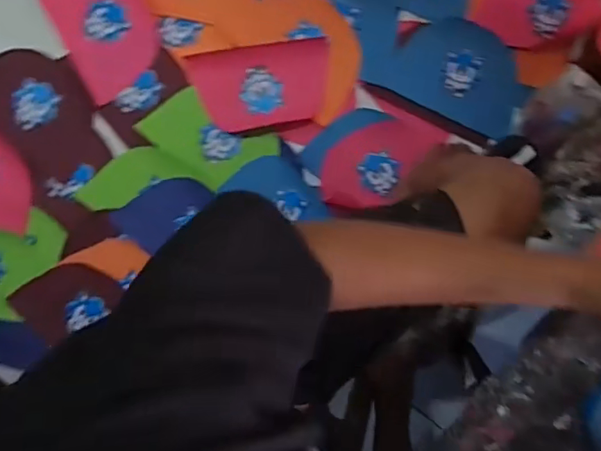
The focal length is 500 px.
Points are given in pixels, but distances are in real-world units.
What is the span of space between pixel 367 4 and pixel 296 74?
0.210 metres

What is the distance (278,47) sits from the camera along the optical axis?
43.78 inches

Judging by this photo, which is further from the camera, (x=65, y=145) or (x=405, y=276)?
(x=65, y=145)

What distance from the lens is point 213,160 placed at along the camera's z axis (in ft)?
3.666

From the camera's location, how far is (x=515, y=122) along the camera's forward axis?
1.014 meters

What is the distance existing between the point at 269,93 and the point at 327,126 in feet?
0.456

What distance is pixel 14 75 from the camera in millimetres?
1173

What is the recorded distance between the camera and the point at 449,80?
107.3cm

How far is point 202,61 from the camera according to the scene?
1133 mm

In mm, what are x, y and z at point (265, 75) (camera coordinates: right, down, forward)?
(-67, -318, 1112)

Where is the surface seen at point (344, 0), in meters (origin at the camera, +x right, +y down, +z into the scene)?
(0.099, -0.481, 1.105)

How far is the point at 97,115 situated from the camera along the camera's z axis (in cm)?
115.5

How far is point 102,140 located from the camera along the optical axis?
1154mm

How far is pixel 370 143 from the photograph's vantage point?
110.7 centimetres

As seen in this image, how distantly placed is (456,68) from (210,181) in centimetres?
58.0

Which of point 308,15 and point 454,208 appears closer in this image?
point 454,208

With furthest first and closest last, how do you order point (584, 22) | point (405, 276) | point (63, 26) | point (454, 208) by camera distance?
1. point (63, 26)
2. point (584, 22)
3. point (454, 208)
4. point (405, 276)

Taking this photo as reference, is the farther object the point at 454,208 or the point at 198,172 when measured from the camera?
the point at 198,172

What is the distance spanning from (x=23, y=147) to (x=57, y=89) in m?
0.144

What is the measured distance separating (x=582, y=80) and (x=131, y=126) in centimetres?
89.8

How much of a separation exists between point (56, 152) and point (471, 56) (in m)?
0.906

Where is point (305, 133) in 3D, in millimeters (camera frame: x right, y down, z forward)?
(16, -193, 1090)

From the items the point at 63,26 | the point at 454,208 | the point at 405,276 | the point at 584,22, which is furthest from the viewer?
the point at 63,26
